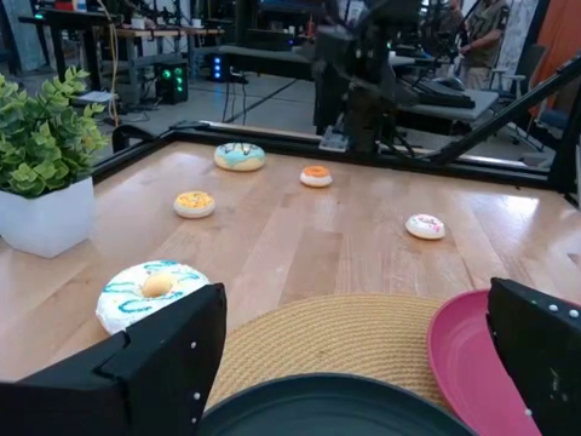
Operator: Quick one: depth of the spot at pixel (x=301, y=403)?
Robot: 24 centimetres.
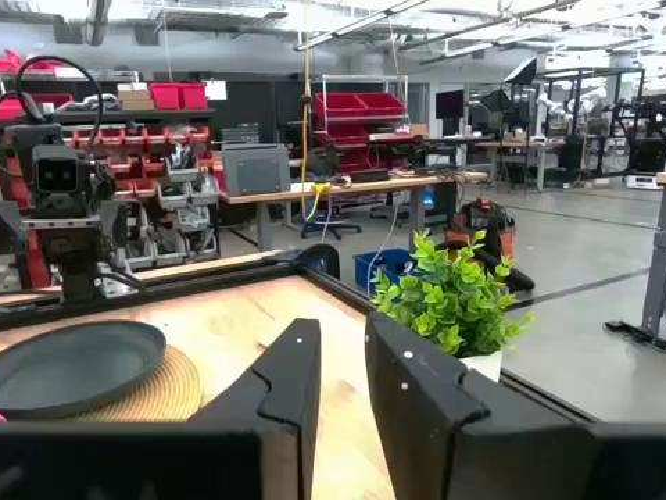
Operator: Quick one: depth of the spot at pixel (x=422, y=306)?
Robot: 38 centimetres.
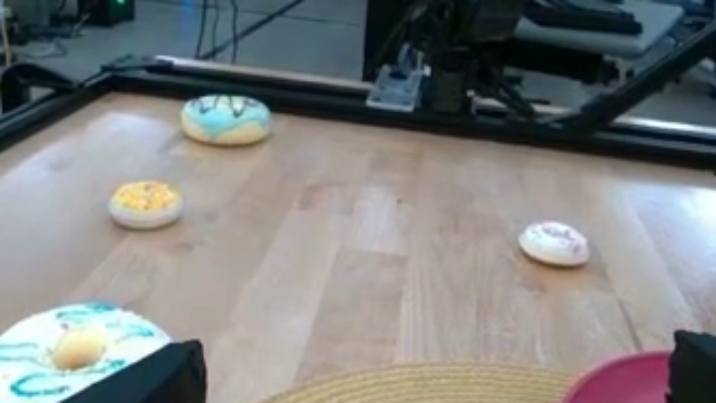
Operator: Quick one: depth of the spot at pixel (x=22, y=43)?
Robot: 355 centimetres.
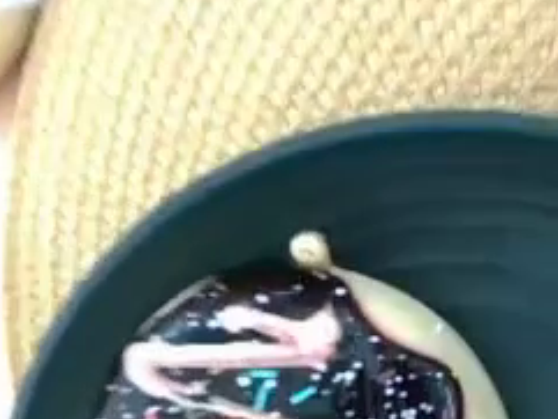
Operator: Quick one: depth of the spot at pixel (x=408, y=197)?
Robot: 14 centimetres.
